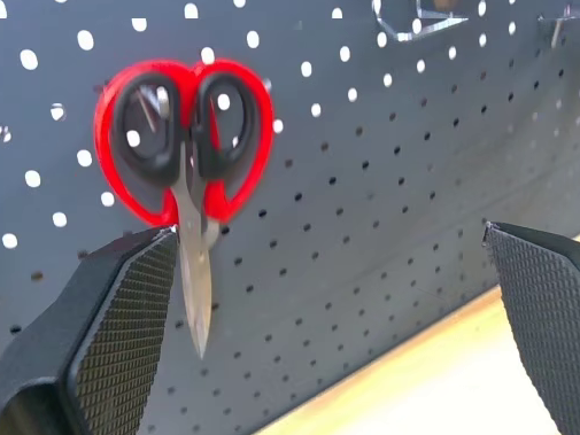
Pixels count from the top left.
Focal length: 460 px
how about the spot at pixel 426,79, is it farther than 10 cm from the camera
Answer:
yes
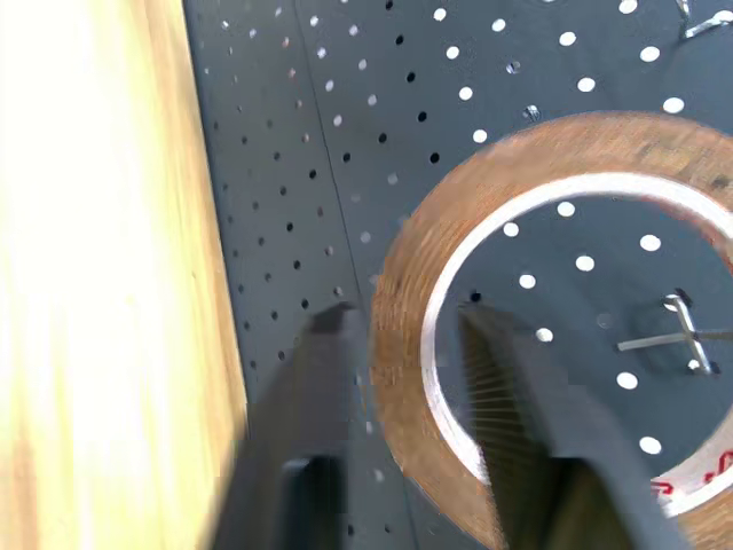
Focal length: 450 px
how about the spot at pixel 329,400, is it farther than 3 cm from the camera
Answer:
yes
